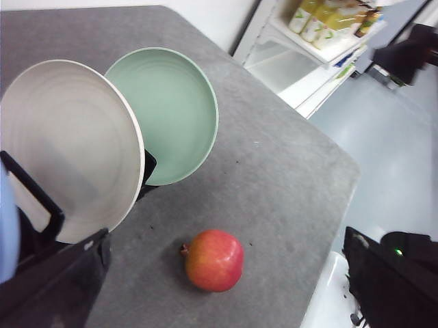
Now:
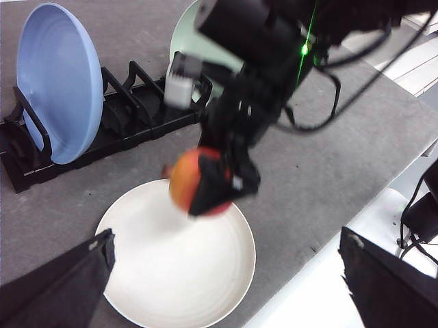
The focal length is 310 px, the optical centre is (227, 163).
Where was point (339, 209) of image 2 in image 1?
[297, 292]
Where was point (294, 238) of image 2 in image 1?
out of view
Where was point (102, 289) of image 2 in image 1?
on the gripper
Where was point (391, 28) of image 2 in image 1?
moved
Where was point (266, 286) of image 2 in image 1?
out of view
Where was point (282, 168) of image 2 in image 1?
hidden
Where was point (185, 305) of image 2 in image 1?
out of view
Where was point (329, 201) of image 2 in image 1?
[287, 283]
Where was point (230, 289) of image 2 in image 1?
out of view
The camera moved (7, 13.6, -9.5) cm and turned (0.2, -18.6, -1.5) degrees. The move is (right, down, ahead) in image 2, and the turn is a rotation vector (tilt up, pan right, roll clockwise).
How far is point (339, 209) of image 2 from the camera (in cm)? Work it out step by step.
Same point in image 1: (297, 292)
Lens distortion: small
With the camera's turn undone = (297, 292) rotated by (-0.2, 18.6, 1.5) degrees = (412, 315)
Parallax in y = 315 - 209 = 106 px
Pixels from centre = 315 - 163 = 152 px
Depth = (focal length × move down - pixels from centre × move ahead) / parallax = (310 × 13.6 - 152 × (-9.5)) / 106 = (4216 - (-1444)) / 106 = 5660 / 106 = 53.4 cm
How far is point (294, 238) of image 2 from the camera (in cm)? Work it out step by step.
Same point in image 1: out of view, so can't triangulate
Depth by eye ≈ 47.8 cm
